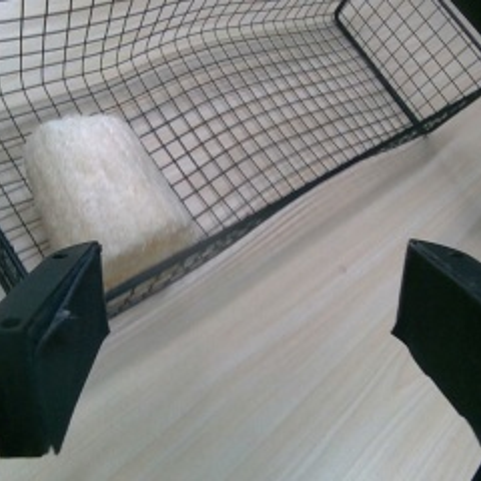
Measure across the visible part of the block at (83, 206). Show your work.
True size: about 5.7 cm
Endpoints: (46, 232), (150, 160)
Size in pixels = sqrt((150 - 46)^2 + (232 - 160)^2) = 126 px
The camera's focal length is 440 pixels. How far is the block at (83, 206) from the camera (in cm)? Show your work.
Depth = focal length * true size / size in pixels = 440 * 5.7 / 126 = 19.9 cm
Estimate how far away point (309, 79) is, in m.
0.361
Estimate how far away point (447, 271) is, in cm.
8.2
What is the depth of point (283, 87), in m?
0.346
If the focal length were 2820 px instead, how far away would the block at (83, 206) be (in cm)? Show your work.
Depth = focal length * true size / size in pixels = 2820 * 5.7 / 126 = 127.6 cm
